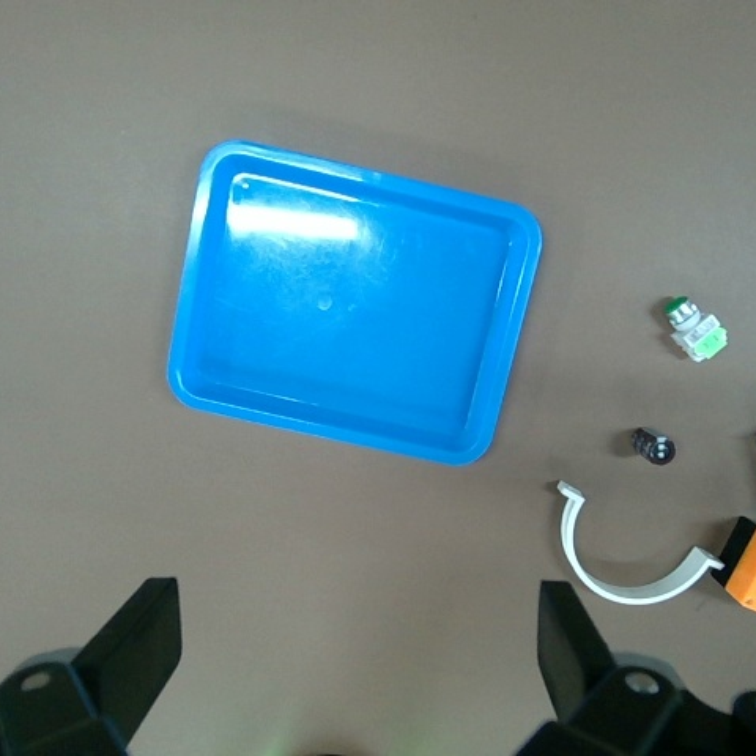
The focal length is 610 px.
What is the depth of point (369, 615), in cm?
68.2
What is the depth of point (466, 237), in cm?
61.2
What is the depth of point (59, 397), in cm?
63.8
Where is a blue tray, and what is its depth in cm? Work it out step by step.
Pixel: (353, 301)
Endpoints: (183, 267), (516, 341)
Apparent size = sqrt((516 - 183)^2 + (341 - 267)^2) = 341 px
Physical size: about 33.4 cm
Depth = focal length * physical size / apparent size = 610 * 33.4 / 341 = 59.7 cm
